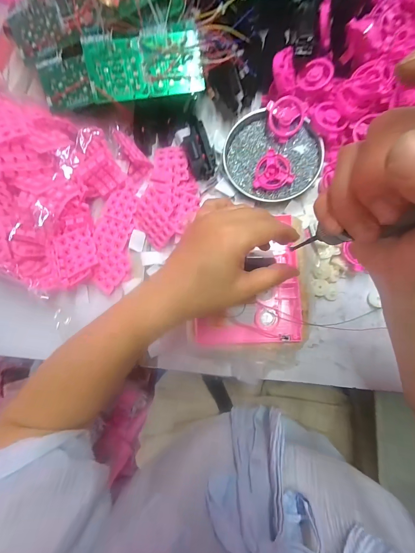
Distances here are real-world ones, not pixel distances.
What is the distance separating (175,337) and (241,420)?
0.443 feet

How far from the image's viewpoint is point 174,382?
42.8 centimetres

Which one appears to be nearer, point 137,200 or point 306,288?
point 306,288

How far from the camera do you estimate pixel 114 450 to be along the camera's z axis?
0.671m

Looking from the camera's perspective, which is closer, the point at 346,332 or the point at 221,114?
the point at 346,332

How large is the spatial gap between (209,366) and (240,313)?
8.8 cm

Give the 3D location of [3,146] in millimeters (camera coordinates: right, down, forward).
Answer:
(-249, -159, 313)

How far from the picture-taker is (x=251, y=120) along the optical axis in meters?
0.379

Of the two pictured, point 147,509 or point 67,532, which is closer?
point 67,532

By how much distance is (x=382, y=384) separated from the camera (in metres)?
0.331

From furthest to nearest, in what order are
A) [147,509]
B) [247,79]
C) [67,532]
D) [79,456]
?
1. [247,79]
2. [79,456]
3. [147,509]
4. [67,532]

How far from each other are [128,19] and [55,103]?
143 mm

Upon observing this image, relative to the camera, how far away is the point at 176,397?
42.0cm

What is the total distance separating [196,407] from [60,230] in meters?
0.330

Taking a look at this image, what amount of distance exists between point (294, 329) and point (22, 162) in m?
0.412

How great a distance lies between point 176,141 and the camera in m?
0.397

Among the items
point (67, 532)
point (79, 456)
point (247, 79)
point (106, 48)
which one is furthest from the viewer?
point (247, 79)

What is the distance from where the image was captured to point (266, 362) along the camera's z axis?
0.329 metres

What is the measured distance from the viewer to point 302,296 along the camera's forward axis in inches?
12.59

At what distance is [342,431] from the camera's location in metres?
0.408

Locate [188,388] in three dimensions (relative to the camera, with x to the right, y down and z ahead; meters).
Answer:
(-0.031, 0.180, 0.410)

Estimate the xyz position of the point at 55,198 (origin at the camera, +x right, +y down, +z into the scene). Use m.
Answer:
(-0.197, -0.101, 0.331)

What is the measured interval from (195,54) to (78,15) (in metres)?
0.157
